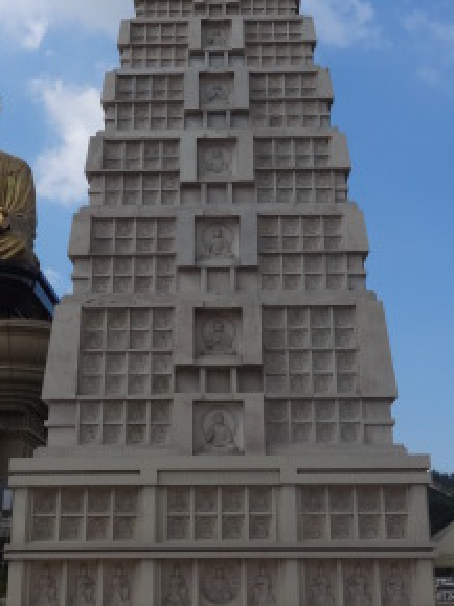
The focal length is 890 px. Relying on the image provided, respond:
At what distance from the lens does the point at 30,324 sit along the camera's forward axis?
31.9m

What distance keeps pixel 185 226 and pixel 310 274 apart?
3.11 m

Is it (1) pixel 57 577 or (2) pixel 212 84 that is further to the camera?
(2) pixel 212 84

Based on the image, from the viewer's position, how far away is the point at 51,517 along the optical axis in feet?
59.0

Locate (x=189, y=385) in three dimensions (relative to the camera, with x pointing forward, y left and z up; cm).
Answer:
(1930, 81, -174)

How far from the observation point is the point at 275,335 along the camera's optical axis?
1988 cm

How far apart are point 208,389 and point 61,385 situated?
3.11 meters

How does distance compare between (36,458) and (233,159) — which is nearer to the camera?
(36,458)

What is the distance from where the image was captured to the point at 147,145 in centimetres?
2200

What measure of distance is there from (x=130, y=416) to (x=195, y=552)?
3.14 meters

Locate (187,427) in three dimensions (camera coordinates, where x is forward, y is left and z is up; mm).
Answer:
(18654, 825, -2529)

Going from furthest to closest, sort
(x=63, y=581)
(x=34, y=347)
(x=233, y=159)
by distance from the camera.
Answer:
(x=34, y=347) → (x=233, y=159) → (x=63, y=581)

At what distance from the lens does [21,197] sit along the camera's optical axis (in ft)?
125

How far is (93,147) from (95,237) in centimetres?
249

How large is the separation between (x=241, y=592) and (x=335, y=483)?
2738 millimetres

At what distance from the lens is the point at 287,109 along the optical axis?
23058mm

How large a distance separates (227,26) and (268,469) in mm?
12656

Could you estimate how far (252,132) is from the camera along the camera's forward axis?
863 inches

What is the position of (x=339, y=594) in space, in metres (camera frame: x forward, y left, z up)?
(17.66, -2.14, -5.50)

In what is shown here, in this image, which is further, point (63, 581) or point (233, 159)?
point (233, 159)

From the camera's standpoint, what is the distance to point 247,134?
71.6ft

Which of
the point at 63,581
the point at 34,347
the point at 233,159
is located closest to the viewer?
the point at 63,581

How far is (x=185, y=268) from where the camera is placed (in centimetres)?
2038
